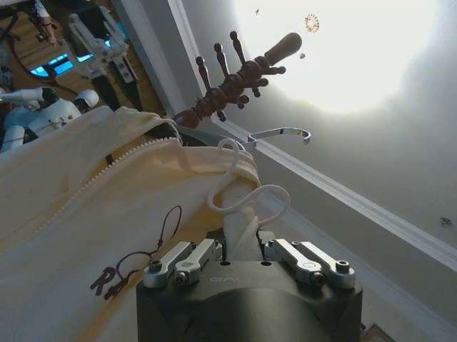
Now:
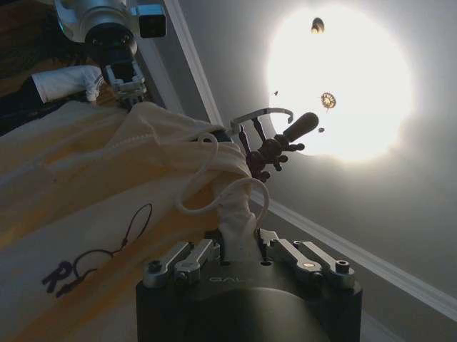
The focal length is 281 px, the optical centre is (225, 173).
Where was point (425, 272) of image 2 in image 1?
[384, 198]
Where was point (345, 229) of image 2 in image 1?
[317, 159]
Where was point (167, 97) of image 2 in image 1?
[135, 14]
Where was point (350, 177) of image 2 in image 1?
[327, 108]
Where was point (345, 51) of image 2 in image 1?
out of view
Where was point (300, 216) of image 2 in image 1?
[275, 147]
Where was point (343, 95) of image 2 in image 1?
[329, 17]
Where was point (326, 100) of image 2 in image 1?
[310, 22]
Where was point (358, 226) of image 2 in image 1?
[329, 156]
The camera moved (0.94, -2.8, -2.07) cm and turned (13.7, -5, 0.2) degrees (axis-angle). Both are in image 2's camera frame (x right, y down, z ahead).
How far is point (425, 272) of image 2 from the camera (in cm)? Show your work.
Same point in image 1: (384, 198)
Lens distortion: small
Without the rotation = (384, 198) rotated by (-13.7, 5, -0.2) degrees = (428, 272)
Shift in x = 428 - 425 = 3 px, too small to triangulate
Estimated depth ≈ 233.0 cm
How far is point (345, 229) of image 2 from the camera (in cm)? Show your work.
Same point in image 1: (317, 159)
Lens distortion: small
Without the rotation = (317, 159) rotated by (-13.7, 5, -0.2) degrees = (347, 227)
Shift in x = 347 - 345 = 2 px, too small to triangulate
Estimated depth ≈ 291.5 cm
